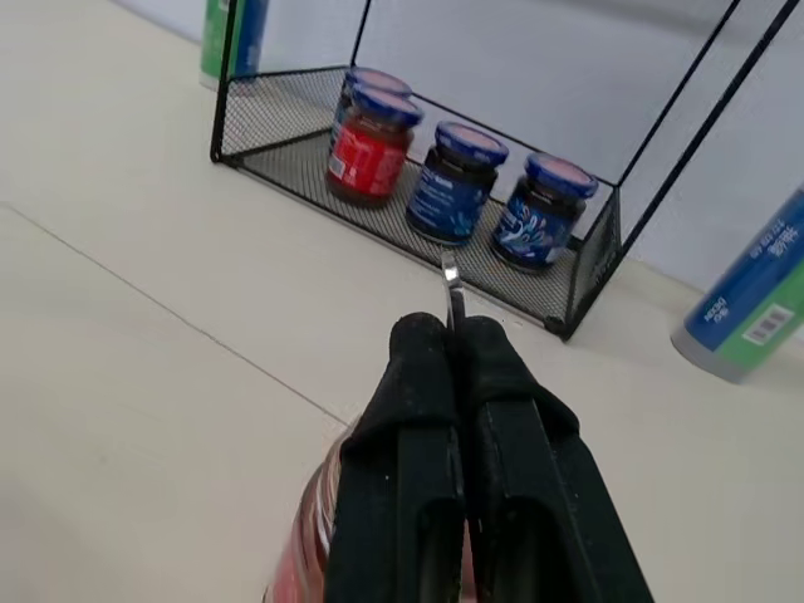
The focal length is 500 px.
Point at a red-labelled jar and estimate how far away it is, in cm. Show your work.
Pixel: (367, 160)
Endpoints: (338, 137), (405, 160)
Apparent size = √((405 - 338)² + (160 - 137)²) = 71 px
Real size ≈ 5.3 cm
Distance from the camera = focal length × real size / apparent size = 500 × 5.3 / 71 = 37.3 cm
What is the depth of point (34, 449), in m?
0.16
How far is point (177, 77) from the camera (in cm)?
50.3
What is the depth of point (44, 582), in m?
0.14
